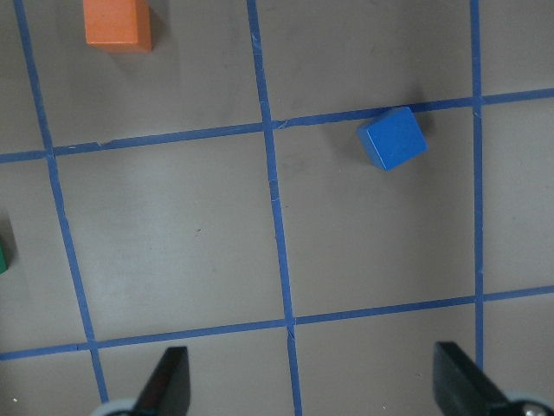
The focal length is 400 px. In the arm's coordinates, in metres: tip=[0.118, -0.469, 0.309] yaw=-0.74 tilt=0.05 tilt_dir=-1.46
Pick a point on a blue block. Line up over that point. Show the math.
Blue block: at (393, 139)
Where the gripper would land: (281, 222)
Gap right in the picture ≈ 0.112 m
Gap up in the picture ≈ 0.092 m
Picture right, in the arm's axes = (cos(yaw), sin(yaw)) = (cos(-0.74), sin(-0.74)) = (0.738, -0.674)
Picture up, in the arm's axes = (-sin(yaw), cos(yaw)) = (0.674, 0.738)
Move = gap right · picture right + gap up · picture up = 0.112 · (0.738, -0.674) + 0.092 · (0.674, 0.738) = (0.145, -0.008) m
Goal = tip + move = (0.118, -0.469) + (0.145, -0.008) = (0.263, -0.477) m
Distance to move = √(0.145² + (-0.008)²) = 0.145 m
Lined up before the move (within 0.02 m)? 0.145 ≥ 0.02, so no
